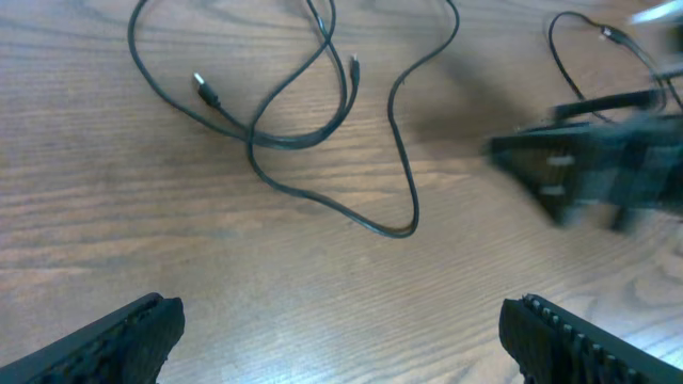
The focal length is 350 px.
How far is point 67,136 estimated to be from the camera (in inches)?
11.18

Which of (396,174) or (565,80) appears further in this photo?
(565,80)

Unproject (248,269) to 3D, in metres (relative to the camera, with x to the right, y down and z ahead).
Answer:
(-0.083, 0.066, 0.297)

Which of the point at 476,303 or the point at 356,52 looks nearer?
the point at 476,303

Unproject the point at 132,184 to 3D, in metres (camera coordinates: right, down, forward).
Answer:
(-0.177, -0.007, 0.288)

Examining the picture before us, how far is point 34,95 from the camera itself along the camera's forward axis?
0.285 meters

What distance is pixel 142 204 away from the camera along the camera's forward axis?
28.6 centimetres

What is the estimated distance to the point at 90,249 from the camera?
265 mm

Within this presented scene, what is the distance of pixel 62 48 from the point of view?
0.996ft

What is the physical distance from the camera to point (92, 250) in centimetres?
26.5

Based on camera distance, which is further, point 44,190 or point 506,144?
point 44,190

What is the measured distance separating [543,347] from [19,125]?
37.5 centimetres

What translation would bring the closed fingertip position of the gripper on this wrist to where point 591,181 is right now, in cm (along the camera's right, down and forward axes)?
(15.2, -4.0, 11.4)

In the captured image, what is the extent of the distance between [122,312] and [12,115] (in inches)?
12.16

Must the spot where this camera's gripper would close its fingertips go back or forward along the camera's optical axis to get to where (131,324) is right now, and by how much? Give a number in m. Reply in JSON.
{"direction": "back", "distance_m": 0.020}

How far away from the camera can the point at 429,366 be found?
32.0cm

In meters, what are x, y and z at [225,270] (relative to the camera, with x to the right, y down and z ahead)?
(-0.100, 0.065, 0.291)

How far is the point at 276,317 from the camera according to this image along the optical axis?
0.292 meters

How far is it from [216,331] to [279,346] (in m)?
0.052

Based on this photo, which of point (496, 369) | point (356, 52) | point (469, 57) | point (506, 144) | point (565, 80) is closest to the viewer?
point (506, 144)

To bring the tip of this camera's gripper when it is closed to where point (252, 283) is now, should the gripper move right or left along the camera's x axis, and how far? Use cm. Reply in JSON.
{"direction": "left", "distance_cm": 7.7}

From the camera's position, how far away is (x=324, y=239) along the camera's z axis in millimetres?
326

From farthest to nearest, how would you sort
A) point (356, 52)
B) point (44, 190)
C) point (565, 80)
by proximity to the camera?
point (565, 80) > point (356, 52) > point (44, 190)

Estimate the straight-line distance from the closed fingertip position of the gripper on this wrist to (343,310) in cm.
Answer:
22.7

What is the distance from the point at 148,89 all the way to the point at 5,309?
201 millimetres

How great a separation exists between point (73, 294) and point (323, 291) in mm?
191

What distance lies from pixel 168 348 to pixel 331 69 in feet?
1.137
